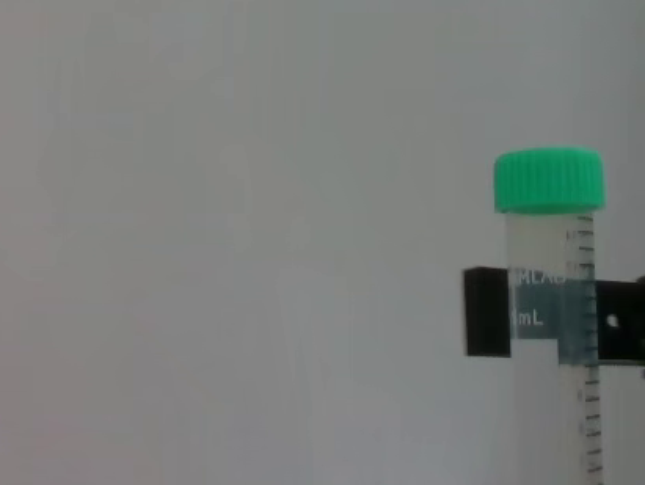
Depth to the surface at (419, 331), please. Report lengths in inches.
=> 28.8 in
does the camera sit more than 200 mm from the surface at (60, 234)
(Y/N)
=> Y
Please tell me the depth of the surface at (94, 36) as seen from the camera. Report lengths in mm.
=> 472 mm
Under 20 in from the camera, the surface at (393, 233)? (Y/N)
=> N
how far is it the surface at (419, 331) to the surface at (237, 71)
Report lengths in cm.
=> 27.3 cm
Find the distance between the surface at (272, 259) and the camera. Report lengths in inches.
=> 23.2 in
